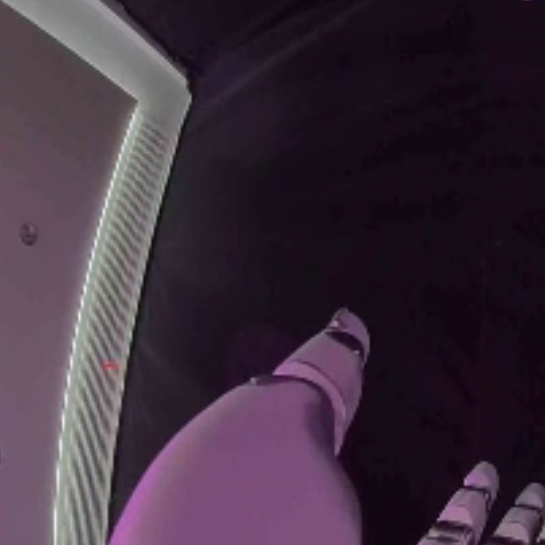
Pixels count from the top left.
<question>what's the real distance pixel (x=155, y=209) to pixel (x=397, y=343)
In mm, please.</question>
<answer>1181 millimetres</answer>
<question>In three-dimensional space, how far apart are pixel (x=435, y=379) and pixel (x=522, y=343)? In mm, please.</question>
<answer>144 millimetres</answer>
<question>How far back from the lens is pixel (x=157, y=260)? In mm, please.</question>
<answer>1356 millimetres</answer>
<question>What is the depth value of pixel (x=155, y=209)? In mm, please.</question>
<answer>1496 millimetres</answer>
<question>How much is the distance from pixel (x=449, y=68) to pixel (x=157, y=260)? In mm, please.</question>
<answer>1063 millimetres</answer>
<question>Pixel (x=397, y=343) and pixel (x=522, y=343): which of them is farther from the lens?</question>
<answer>pixel (x=397, y=343)</answer>
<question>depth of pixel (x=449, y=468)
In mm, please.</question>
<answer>460 millimetres</answer>
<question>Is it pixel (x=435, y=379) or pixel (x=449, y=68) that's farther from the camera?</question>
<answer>pixel (x=449, y=68)</answer>
